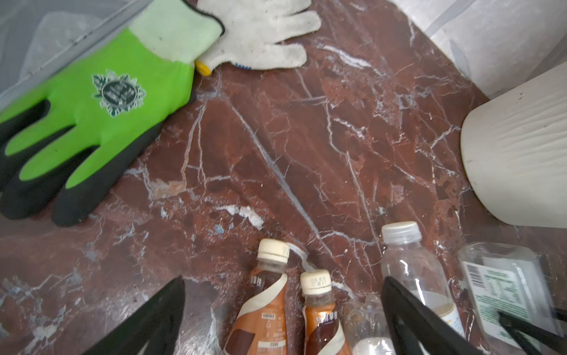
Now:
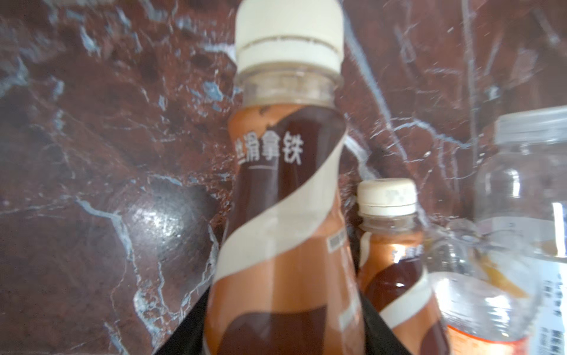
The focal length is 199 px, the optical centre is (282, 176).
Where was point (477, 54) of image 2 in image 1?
[365, 191]
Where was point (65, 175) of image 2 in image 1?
[139, 280]
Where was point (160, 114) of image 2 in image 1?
[191, 243]
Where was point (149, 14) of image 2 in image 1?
[192, 197]
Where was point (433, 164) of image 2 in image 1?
[351, 257]
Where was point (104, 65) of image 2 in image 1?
[168, 222]
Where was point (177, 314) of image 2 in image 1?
out of view
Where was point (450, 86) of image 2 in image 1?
[352, 210]
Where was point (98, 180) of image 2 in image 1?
[154, 282]
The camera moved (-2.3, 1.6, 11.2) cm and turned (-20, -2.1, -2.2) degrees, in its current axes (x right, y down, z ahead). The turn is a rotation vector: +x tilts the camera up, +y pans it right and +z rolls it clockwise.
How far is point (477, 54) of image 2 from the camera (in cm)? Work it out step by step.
Same point in image 1: (365, 191)
Lens distortion: small, but non-square pixels can throw off triangulation
Estimated depth: about 15.3 cm
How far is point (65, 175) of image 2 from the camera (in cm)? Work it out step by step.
Same point in image 1: (139, 280)
Lens distortion: small, but non-square pixels can throw off triangulation
Estimated depth: about 9.6 cm
